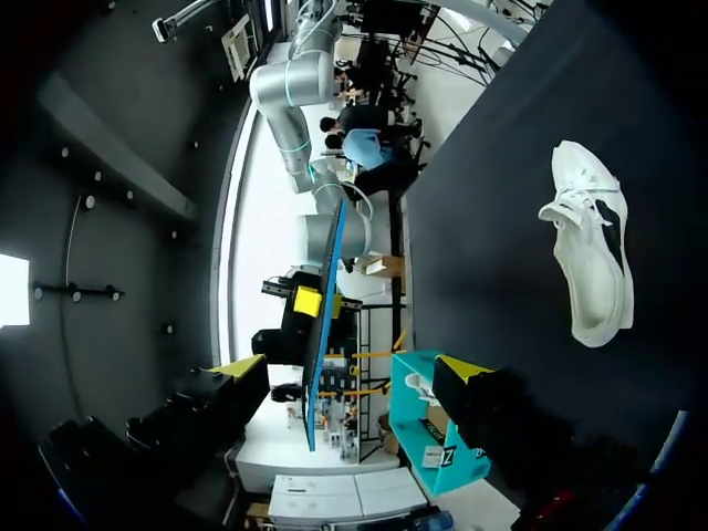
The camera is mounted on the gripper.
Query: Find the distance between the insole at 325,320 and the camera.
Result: Its depth is about 17.8 cm.
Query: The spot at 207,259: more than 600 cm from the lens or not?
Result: Nope
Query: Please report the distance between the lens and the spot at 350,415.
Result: Maybe 268.9 cm.
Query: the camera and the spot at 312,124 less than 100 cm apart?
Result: Nope
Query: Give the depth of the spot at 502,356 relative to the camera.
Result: Estimated at 41.1 cm.
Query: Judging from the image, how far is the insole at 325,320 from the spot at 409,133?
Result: My estimate is 305.0 cm.
